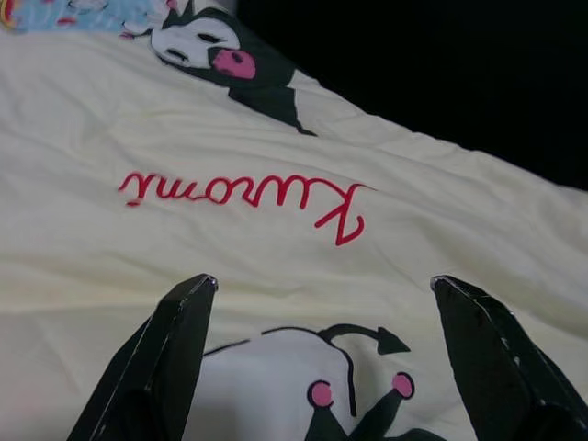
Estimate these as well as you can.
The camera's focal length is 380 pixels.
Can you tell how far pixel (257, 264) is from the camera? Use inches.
It's about 9.1 in away.
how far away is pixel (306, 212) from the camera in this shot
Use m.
Maybe 0.250 m.
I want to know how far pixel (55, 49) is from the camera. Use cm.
Its depth is about 32.1 cm.
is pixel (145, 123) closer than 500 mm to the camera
Yes.
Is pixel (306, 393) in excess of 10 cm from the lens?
Yes.
